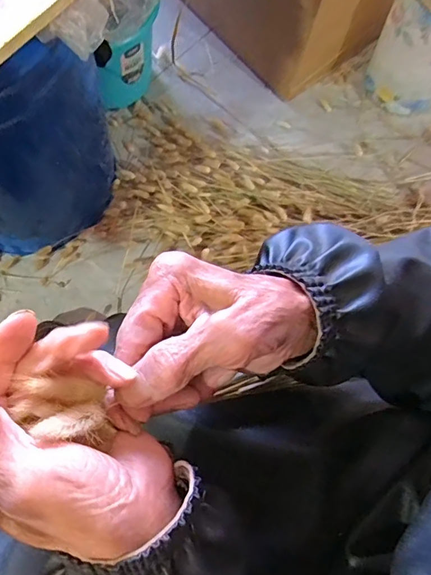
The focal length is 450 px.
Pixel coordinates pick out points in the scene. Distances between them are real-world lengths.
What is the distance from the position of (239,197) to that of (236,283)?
2.235ft

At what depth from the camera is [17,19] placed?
408mm

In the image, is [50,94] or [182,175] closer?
[50,94]

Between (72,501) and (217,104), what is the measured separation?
963 mm

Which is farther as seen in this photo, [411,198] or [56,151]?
[411,198]

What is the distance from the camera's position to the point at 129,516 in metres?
0.19

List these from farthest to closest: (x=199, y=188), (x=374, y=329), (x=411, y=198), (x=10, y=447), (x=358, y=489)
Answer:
(x=411, y=198) → (x=199, y=188) → (x=358, y=489) → (x=374, y=329) → (x=10, y=447)

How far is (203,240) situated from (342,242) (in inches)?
24.13

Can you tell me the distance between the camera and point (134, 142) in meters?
0.96

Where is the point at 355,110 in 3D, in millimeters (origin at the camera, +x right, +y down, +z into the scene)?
(291, -373, 1015)

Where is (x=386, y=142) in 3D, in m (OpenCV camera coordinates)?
(0.352, -0.300, 1.003)

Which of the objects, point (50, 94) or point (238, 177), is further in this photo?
point (238, 177)

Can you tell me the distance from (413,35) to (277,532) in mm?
868

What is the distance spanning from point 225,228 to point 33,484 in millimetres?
730

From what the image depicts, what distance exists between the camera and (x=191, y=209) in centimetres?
88.1

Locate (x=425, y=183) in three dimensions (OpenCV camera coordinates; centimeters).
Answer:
(43.1, -21.3, 100.3)

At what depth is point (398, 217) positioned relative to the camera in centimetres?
88.8

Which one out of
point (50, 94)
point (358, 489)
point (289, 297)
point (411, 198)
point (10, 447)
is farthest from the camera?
point (411, 198)

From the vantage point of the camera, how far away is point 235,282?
23.9 cm

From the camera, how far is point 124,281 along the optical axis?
85.5 cm

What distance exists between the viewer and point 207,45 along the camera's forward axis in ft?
3.51

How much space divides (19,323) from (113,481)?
83 millimetres

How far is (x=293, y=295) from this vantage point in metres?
0.25
